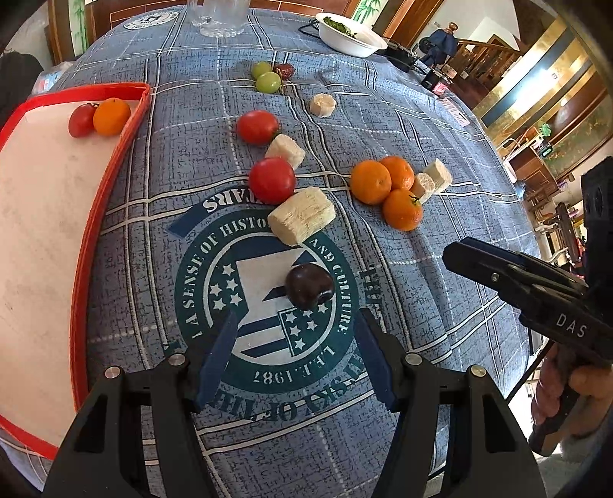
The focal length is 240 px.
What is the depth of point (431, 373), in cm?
6.2
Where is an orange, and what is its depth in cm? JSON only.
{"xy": [371, 180], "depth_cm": 16.8}
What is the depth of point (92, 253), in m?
0.11
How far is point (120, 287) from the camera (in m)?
0.12
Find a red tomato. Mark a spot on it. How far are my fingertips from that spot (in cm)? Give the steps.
Where the fingertips would meet: at (294, 313), depth ~ 13.1 cm
Red tomato: at (271, 177), depth ~ 14.6 cm
Forward = object depth - fingertip depth = 14.6 - 13.1 = 1.5 cm
Right of the fingertips ~ -1.5 cm
Down from the fingertips ~ -8.3 cm
Total distance = sqrt(forward**2 + right**2 + down**2) = sqrt(1.5**2 + (-1.5)**2 + (-8.3)**2) = 8.6 cm
